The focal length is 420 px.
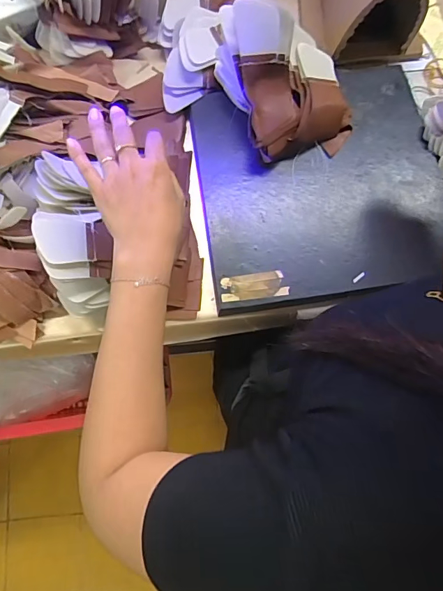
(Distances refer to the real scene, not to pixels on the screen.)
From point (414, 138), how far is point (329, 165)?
116 mm

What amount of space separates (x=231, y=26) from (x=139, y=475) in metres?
0.48

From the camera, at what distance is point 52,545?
113.8 cm

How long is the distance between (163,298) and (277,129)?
27.7 cm

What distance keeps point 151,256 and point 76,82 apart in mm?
348

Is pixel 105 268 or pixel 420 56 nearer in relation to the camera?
pixel 105 268

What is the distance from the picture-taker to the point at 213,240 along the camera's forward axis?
52.2cm

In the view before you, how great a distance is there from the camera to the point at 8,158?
1.719ft

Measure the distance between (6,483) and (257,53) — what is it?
1231mm

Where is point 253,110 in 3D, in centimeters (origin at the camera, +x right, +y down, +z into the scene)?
(3.8, -22.1, 49.1)

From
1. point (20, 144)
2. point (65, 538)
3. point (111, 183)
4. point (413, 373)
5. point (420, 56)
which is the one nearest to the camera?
point (413, 373)

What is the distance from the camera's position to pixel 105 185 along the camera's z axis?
0.38m

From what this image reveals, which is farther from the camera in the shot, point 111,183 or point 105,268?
point 105,268

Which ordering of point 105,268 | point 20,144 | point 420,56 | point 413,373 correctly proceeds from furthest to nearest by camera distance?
1. point 420,56
2. point 20,144
3. point 105,268
4. point 413,373

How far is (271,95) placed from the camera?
501 mm

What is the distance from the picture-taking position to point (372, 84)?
1.855ft

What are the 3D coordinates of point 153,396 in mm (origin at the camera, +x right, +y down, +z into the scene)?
(-57, 85, 354)

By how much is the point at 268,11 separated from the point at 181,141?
0.19m

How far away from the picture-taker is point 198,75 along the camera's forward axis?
548mm

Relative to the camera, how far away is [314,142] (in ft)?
1.78

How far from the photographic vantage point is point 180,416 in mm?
1136

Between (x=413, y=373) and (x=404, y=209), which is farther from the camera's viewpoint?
(x=404, y=209)

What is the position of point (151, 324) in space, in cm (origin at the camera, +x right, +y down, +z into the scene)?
(-6.0, 2.5, 36.0)
